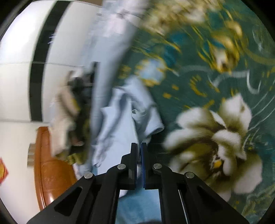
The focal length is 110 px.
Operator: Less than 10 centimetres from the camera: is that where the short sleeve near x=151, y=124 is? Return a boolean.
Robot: False
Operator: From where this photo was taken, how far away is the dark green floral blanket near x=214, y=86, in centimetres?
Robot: 10.9 centimetres.
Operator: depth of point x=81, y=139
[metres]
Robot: It's 0.370 metres away.
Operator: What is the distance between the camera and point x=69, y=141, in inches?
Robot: About 13.4 inches from the camera.
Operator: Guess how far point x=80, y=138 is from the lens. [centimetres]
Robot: About 36.7 centimetres from the camera.
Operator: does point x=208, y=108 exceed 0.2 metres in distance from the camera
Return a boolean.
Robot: False
